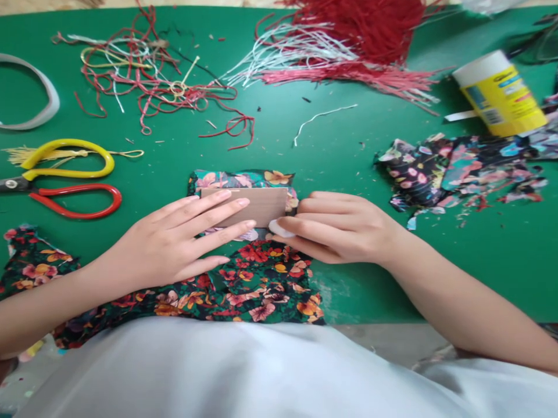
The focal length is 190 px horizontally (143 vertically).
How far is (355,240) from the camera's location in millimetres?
169

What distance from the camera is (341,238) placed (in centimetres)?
16.7

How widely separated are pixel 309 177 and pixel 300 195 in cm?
2.6

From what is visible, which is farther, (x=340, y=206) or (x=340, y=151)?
(x=340, y=151)

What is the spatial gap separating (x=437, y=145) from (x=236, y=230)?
224mm

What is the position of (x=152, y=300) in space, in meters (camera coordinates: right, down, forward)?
(-0.141, 0.146, 0.180)

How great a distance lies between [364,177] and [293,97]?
0.409 ft

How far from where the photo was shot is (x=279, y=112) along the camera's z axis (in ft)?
0.611

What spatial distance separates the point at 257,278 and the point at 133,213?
164 mm

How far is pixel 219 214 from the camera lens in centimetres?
16.3

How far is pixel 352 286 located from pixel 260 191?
0.188 m

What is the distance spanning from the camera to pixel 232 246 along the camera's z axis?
20.5 centimetres

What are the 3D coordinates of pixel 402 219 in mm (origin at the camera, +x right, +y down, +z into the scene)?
(121, 16, 266)

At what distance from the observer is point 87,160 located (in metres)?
0.127

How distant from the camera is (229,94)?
164 mm

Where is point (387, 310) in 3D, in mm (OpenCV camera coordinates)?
(122, 166, 298)

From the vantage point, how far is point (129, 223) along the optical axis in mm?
156

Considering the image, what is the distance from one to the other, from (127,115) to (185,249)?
17.4 cm

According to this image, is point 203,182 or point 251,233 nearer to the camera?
point 203,182

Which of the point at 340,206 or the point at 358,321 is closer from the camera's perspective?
the point at 340,206

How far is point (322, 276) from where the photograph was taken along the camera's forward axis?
25.1cm
